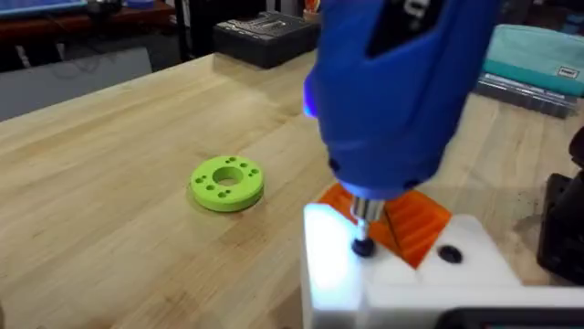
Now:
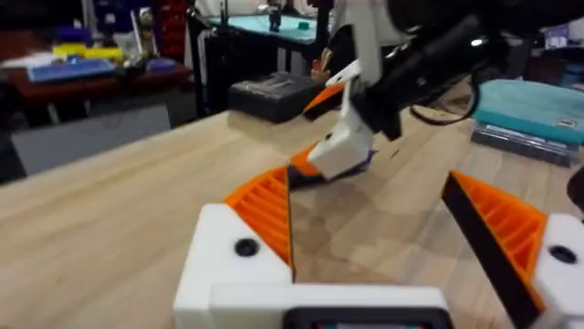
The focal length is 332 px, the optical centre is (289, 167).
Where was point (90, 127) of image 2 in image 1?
[65, 71]
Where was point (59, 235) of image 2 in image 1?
[33, 185]
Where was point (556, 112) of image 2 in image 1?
[559, 61]
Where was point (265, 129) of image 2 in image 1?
[254, 74]
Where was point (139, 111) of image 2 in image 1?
[117, 55]
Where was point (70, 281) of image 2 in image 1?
[48, 232]
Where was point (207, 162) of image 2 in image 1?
[192, 108]
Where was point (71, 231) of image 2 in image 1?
[46, 181]
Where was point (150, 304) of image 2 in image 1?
[134, 256]
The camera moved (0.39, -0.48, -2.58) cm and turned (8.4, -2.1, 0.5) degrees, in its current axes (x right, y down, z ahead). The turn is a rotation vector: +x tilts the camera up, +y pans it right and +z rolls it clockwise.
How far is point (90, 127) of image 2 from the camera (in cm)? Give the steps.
Same point in image 1: (65, 71)
Lens distortion: small
Without the rotation = (65, 71) rotated by (-8.4, 2.1, -0.5) degrees = (88, 125)
Disparity in x = 88 - 90 = -2 px, too small to triangulate
Depth by eye ~ 140.5 cm
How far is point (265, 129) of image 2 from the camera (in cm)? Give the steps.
Same point in image 1: (254, 74)
Lens distortion: small
Without the rotation = (254, 74) rotated by (-8.4, 2.1, -0.5) degrees = (267, 125)
Disparity in y = 125 - 129 = -4 px, too small to triangulate
Depth by eye ~ 75.4 cm
